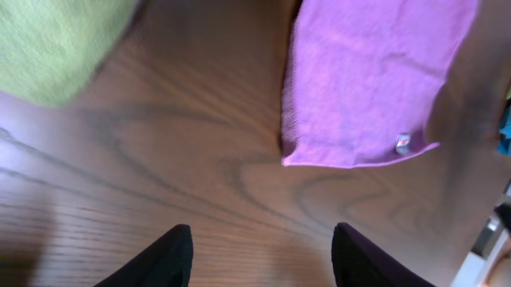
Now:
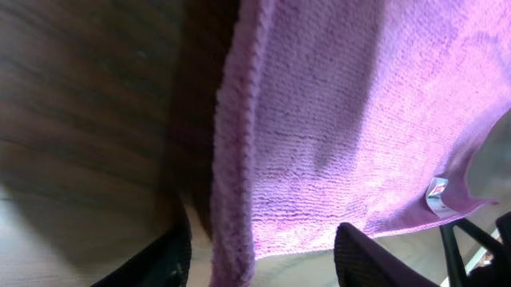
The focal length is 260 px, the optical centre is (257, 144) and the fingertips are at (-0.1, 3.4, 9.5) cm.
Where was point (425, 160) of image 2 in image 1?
[387, 122]
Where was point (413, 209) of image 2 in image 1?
[387, 154]
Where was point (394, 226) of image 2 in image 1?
[374, 161]
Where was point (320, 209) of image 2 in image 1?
[326, 140]
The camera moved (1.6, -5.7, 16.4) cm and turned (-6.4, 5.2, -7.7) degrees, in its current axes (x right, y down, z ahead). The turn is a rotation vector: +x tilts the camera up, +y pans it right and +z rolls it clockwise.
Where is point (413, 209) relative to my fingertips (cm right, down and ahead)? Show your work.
Same point in image 1: (387, 154)
Lens distortion: small
Corrected for the turn = (387, 154) rotated by (6.4, -5.2, 7.7) degrees = (358, 140)
Disparity in y = 140 - 209 = -69 px
Pixels from centre = 140 - 144 = -4 px
Depth = (focal length × move down - pixels from centre × move ahead) / disparity = (260 × (-5.7) - (-4) × 16.4) / (-69) = (-1482 - (-65.6)) / (-69) = -1416.4 / (-69) = 20.5 cm
Right of the camera ≈ 12.5 cm
Down from the camera ≈ 5.2 cm
Offset = (right, down, depth) - fingertips = (12.5, 5.2, 20.5) - (-0.1, 3.4, 9.5) = (12.6, 1.8, 11.0) cm
Would the fingertips close on that exact spot? no
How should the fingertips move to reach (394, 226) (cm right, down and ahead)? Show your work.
Same point in image 1: (374, 161)
Lens distortion: small
Corrected for the turn = (374, 161) rotated by (6.4, -5.2, 7.7) degrees = (345, 145)
Disparity in y = 145 - 226 = -81 px
Pixels from centre = 145 - 144 = 1 px
Depth = (focal length × move down - pixels from centre × move ahead) / disparity = (260 × (-5.7) - 1 × 16.4) / (-81) = (-1482 - 16.4) / (-81) = -1498.4 / (-81) = 18.5 cm
Right of the camera = (x - centre x) × depth / focal length = (394 - 257) × 18.5 / 260 = 9.7 cm
Down from the camera = (y - centre y) × depth / focal length = (226 - 144) × 18.5 / 260 = 5.8 cm
Offset = (right, down, depth) - fingertips = (9.7, 5.8, 18.5) - (-0.1, 3.4, 9.5) = (9.8, 2.4, 9.0) cm
Would the fingertips close on that exact spot? no
